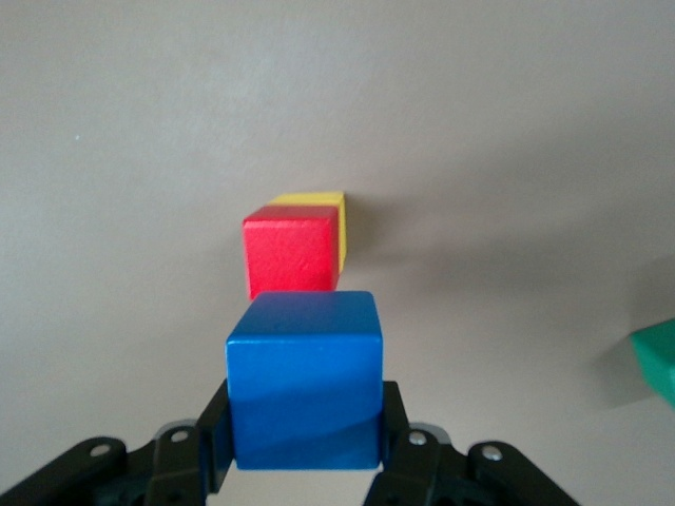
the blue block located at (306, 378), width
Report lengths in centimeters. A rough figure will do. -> 5
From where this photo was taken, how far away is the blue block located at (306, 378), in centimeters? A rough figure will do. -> 13
